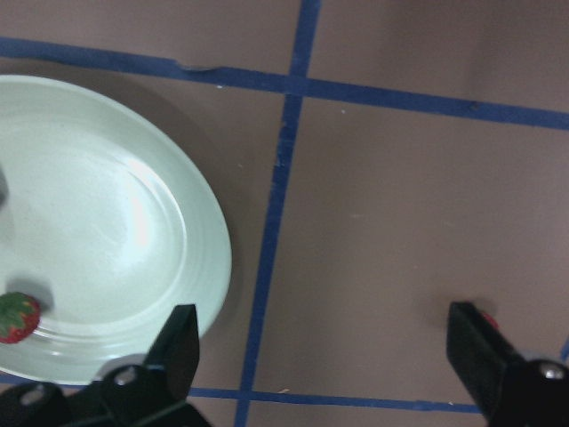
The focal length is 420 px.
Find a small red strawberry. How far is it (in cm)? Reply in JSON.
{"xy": [19, 307], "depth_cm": 24.9}
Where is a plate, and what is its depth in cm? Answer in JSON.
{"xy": [116, 237], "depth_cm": 24.8}
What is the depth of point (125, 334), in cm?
27.4
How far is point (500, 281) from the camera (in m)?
0.284
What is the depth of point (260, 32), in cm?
20.8
